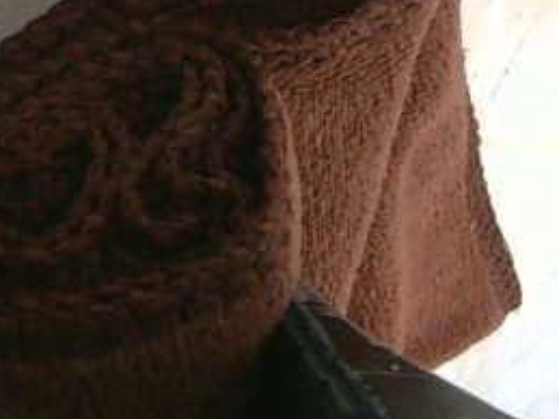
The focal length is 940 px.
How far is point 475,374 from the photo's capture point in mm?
321

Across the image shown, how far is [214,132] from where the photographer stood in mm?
123

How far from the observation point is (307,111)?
143 mm

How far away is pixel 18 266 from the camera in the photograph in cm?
11.2

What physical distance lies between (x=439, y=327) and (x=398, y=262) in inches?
1.55

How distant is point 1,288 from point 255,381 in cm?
3.6

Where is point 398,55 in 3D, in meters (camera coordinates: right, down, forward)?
(0.018, -0.024, 0.153)

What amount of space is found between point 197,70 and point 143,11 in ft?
0.047

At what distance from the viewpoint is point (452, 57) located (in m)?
0.185

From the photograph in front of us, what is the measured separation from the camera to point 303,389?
0.112 metres

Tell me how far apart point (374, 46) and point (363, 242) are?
41mm

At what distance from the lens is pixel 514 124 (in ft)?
0.811

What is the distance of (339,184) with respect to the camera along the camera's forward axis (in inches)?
6.17

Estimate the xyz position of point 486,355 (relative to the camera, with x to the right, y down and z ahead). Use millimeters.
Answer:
(64, 46, 319)

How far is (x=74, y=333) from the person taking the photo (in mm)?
109

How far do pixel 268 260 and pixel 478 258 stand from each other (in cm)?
12.9

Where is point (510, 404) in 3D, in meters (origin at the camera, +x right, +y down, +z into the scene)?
(0.080, 0.069, 0.359)
